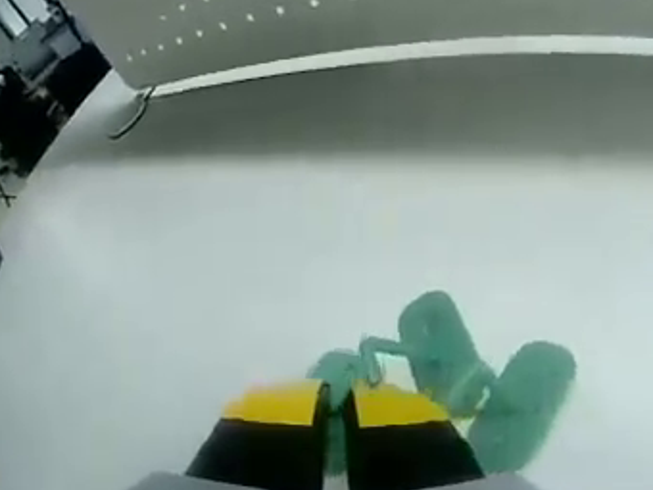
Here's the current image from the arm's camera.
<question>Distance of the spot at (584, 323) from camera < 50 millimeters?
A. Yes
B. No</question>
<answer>B. No</answer>
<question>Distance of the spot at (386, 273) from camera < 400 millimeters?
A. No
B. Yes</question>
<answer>B. Yes</answer>
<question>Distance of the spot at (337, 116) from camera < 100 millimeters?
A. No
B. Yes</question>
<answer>A. No</answer>
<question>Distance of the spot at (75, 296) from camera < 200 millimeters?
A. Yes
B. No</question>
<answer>B. No</answer>
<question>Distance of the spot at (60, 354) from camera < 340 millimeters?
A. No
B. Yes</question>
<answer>B. Yes</answer>
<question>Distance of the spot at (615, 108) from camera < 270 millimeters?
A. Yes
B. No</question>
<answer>A. Yes</answer>
